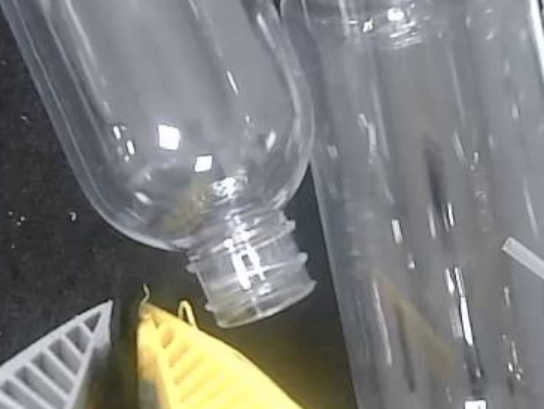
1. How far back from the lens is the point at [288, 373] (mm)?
approximately 140 millimeters
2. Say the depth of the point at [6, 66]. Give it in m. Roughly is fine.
approximately 0.13 meters
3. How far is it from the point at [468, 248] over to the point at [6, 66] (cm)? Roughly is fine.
approximately 9 centimeters
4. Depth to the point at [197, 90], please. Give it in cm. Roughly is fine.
approximately 11 centimeters
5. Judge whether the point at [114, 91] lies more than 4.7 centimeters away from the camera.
yep
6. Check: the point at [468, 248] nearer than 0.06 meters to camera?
nope
